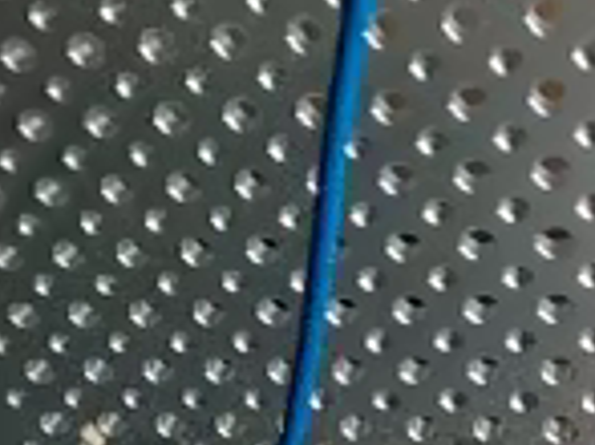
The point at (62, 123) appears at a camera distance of 0.341 metres.
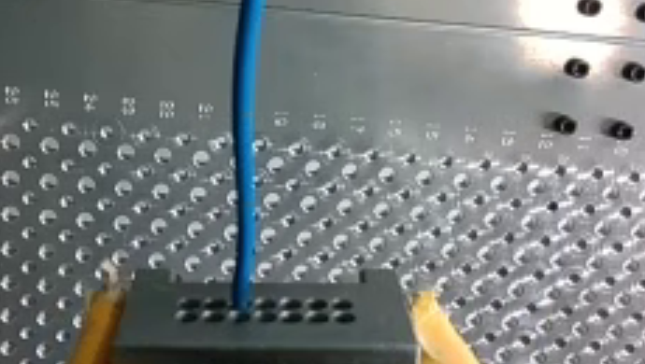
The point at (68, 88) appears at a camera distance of 0.426 metres.
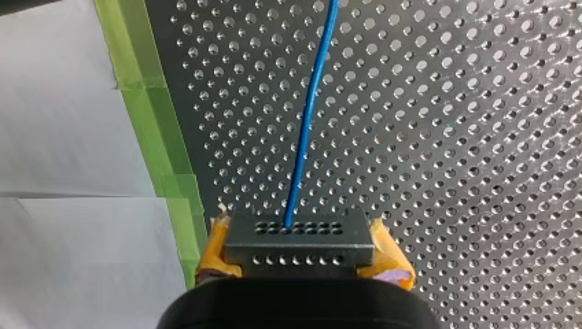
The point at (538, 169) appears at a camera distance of 0.366 metres.
